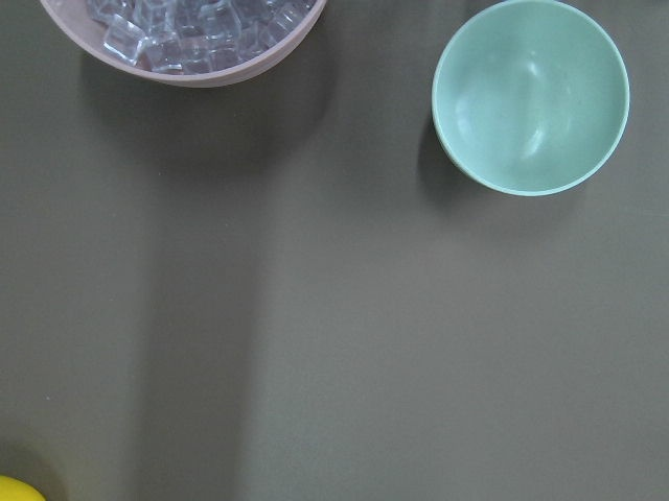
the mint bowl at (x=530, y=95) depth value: 0.379 m
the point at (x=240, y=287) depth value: 0.390 m
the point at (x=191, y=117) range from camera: 0.386 m
